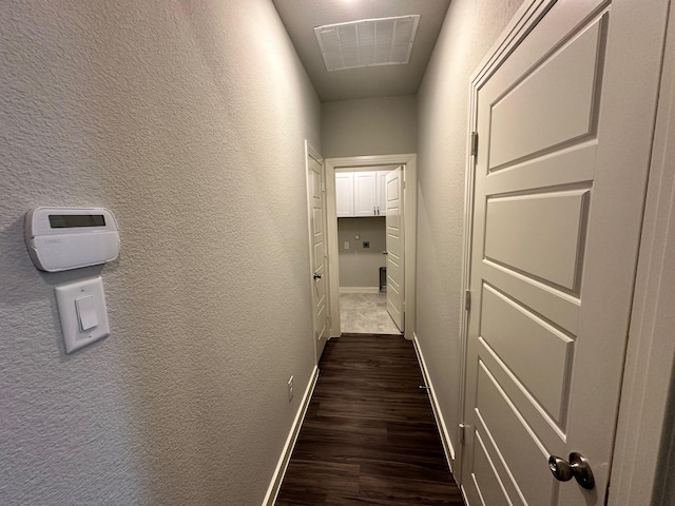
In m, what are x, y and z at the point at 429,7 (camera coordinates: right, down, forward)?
(0.55, -1.45, 1.56)

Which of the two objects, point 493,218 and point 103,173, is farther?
point 493,218

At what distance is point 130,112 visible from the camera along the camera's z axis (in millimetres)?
588

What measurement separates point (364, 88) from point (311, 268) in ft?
5.95

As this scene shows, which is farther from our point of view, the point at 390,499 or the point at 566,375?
the point at 390,499

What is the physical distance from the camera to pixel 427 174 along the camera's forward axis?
227 cm

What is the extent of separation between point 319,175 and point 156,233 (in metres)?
2.28

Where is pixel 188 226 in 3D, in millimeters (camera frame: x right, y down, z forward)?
(-446, -80, 785)

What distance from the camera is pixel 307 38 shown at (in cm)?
180

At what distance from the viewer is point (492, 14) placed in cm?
101

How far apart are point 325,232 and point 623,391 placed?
2665mm

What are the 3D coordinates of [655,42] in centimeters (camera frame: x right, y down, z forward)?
(52, -34, 43)

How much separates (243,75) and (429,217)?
1671 millimetres

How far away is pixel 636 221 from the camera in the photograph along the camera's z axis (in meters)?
0.46

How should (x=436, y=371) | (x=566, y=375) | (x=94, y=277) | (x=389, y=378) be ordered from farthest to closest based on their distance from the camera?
(x=389, y=378)
(x=436, y=371)
(x=566, y=375)
(x=94, y=277)

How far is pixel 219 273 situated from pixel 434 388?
190 centimetres

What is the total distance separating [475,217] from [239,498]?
154 centimetres

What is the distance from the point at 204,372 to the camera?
0.84m

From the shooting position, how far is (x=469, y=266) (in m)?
1.27

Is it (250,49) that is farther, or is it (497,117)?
(250,49)

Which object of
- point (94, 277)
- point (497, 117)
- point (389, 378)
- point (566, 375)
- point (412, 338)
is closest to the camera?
point (94, 277)

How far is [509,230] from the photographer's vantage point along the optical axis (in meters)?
0.90

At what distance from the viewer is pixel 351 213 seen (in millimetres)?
4504
